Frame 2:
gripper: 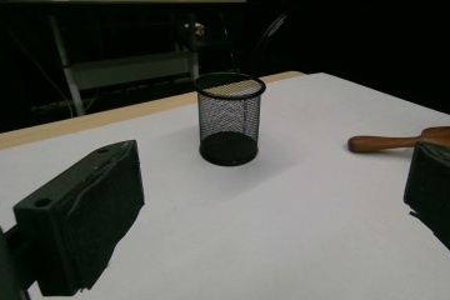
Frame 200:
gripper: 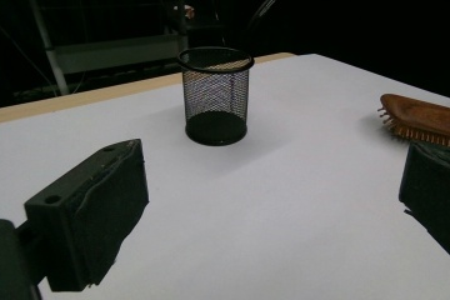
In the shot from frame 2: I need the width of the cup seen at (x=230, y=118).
approx. 0.075 meters
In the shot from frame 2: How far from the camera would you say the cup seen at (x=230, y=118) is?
approx. 0.320 meters
